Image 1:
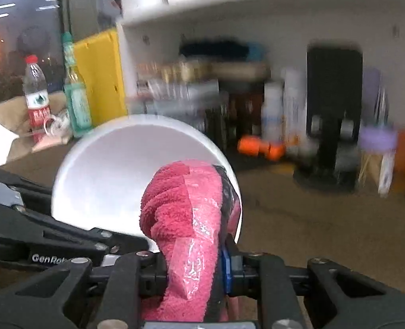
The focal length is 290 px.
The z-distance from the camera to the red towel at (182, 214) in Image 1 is 11.0 centimeters.
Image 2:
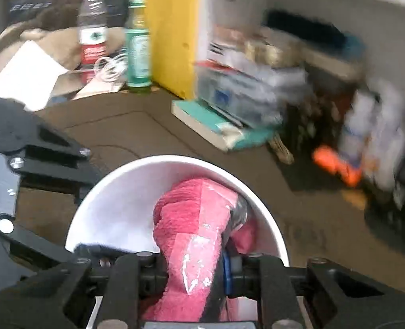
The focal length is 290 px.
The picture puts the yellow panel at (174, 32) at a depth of 48.9 centimeters.
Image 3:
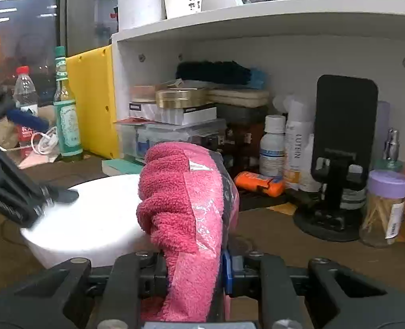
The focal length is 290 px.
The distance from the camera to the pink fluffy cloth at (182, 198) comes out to 11.8 centimeters.
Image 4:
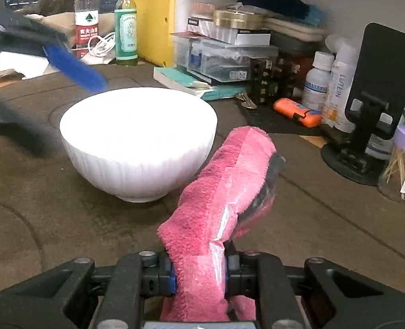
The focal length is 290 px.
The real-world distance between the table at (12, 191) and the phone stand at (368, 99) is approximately 37.5 centimeters.
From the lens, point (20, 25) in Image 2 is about 58.6 centimeters away.
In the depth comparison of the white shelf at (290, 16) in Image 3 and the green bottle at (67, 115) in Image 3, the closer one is the white shelf.
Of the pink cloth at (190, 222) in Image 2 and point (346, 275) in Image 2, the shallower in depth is point (346, 275) in Image 2.
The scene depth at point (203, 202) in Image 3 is 11.7 centimeters.
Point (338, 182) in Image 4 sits 29.2 centimeters from the camera.
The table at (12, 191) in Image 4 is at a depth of 23.6 centimeters.
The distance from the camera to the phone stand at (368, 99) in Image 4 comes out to 28.1 centimeters.
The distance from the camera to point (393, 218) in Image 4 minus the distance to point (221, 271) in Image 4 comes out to 14.3 centimeters.
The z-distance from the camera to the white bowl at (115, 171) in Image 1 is 22.4 centimeters.
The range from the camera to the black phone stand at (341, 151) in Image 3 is 29.0 centimeters.
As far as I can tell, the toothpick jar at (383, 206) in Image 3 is 25.4 centimeters from the camera.
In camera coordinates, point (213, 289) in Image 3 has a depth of 9.9 centimeters.
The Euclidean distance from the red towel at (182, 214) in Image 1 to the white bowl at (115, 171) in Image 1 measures 12.9 centimeters.
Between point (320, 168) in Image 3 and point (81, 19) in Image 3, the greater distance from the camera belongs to point (81, 19) in Image 3.
